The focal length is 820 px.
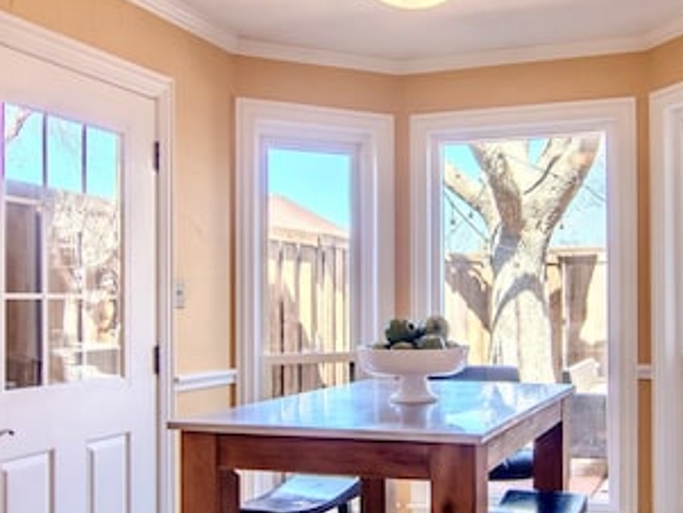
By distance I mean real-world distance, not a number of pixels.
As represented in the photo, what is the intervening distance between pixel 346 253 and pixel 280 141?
603 mm

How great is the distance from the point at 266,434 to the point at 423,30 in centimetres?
234

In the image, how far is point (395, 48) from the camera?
12.6ft

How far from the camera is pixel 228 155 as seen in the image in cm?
373

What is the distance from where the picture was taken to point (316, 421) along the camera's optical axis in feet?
5.78

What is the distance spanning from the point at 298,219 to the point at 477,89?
105cm

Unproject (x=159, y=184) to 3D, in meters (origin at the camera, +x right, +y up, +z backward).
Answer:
(-0.68, 0.27, -3.28)

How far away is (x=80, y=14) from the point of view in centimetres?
296

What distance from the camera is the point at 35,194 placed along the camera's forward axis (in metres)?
2.75

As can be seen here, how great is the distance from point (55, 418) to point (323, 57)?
6.64 feet

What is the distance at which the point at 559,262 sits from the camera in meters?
3.77

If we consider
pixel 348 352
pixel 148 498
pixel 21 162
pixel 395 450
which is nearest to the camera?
pixel 395 450

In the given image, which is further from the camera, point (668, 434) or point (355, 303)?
point (355, 303)

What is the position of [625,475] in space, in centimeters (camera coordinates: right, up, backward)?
(127, -98, -349)

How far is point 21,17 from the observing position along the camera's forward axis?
2.72 metres

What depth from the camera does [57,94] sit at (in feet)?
9.28

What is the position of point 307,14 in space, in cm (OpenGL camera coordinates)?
(-13, 98, -344)

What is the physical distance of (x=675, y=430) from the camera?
132 inches

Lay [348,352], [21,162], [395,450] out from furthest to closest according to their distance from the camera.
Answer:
[348,352]
[21,162]
[395,450]

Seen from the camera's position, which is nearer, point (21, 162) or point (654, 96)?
point (21, 162)

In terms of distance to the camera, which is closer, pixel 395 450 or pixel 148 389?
pixel 395 450

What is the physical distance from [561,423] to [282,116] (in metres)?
2.03

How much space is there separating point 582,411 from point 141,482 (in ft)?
6.35
